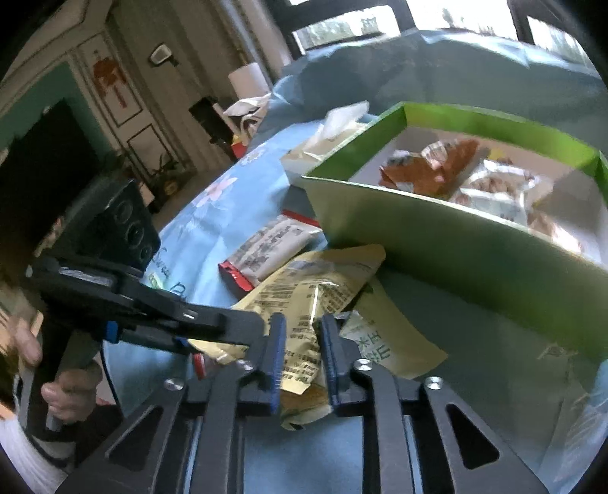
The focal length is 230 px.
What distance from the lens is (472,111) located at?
0.544 feet

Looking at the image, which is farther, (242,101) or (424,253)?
(242,101)

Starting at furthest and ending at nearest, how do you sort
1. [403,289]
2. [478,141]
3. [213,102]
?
[213,102] > [478,141] > [403,289]

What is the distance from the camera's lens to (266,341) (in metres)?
0.09

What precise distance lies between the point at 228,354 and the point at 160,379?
3.91 inches

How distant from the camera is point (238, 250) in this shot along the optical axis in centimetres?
23.6

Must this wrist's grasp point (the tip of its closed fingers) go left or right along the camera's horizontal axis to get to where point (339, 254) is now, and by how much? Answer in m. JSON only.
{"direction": "right", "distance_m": 0.026}

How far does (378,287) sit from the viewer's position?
0.15m

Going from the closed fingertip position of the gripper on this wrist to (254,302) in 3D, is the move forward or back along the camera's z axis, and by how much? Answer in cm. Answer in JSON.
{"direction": "forward", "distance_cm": 3.7}

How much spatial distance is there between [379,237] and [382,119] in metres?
0.15

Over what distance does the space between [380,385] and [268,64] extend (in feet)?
4.70

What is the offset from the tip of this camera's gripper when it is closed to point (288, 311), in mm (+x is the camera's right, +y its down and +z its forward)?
(-9, -6, 7)

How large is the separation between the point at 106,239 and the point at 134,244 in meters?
0.02

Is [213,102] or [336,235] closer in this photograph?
[336,235]

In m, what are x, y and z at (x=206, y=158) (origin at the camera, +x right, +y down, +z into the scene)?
(-0.826, -0.881, 1.778)

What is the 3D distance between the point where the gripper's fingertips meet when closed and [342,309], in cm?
2.5

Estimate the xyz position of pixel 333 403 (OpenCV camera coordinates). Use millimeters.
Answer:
(10, 48, 67)

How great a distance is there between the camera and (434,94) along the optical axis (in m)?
0.32

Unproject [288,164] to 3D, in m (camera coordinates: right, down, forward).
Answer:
(-0.016, -0.114, 0.265)

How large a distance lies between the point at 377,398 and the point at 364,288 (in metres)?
0.09

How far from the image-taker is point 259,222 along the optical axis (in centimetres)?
26.1

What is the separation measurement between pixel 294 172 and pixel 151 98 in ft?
7.10

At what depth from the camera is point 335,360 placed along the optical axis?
8.0 centimetres

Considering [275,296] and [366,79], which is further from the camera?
[366,79]

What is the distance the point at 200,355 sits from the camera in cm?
16.3

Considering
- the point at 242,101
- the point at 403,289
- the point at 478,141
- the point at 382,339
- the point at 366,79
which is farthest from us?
the point at 242,101

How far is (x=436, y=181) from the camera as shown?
0.519ft
